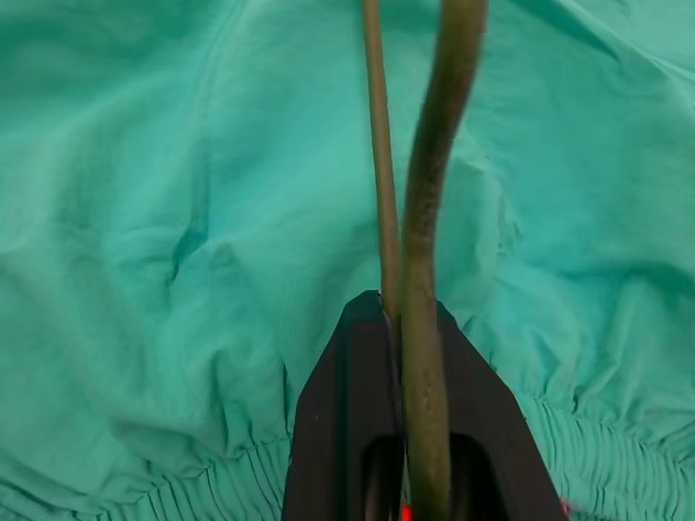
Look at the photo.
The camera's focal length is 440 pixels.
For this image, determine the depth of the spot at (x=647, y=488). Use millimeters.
126 mm.

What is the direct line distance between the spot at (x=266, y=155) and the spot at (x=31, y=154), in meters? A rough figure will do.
0.06 m.

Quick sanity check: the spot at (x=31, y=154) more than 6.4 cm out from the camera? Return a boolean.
True

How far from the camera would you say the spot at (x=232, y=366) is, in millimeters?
102 mm.

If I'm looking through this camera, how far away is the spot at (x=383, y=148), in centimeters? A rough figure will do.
11 cm.

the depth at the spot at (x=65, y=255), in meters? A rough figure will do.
0.10 m.

